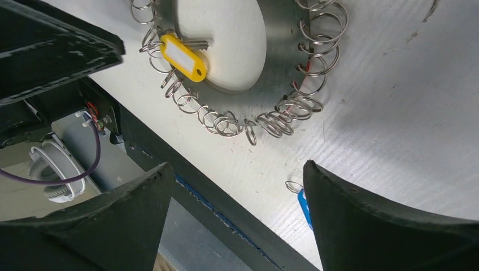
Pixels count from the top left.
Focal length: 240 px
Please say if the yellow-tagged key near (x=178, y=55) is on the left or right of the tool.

Left

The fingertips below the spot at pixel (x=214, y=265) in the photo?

No

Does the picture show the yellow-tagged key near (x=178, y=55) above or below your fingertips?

Above

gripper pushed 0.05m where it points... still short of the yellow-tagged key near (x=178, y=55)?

Yes

